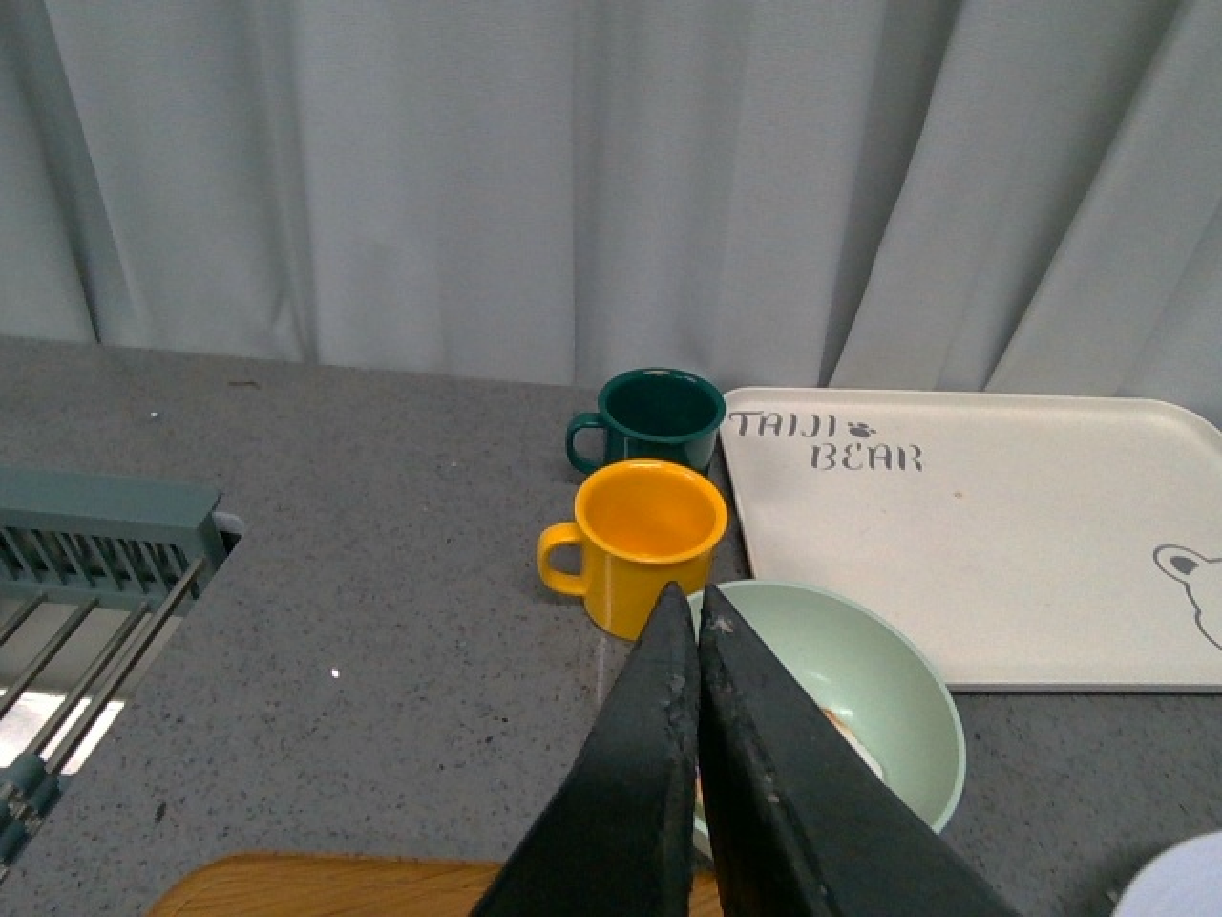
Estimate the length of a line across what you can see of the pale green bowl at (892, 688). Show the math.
Real size ≈ 11.1 cm
Edges: (786, 583), (962, 787)
Apparent size = √((962 - 786)² + (787 - 583)²) = 269 px
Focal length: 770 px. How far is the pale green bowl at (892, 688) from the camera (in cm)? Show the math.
Depth = focal length · real size / apparent size = 770 · 11.1 / 269 = 31.8 cm
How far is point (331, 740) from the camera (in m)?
0.344
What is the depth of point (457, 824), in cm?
31.5
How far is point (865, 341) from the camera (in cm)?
56.0
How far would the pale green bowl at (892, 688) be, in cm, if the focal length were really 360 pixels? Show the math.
Depth = focal length · real size / apparent size = 360 · 11.1 / 269 = 14.9 cm
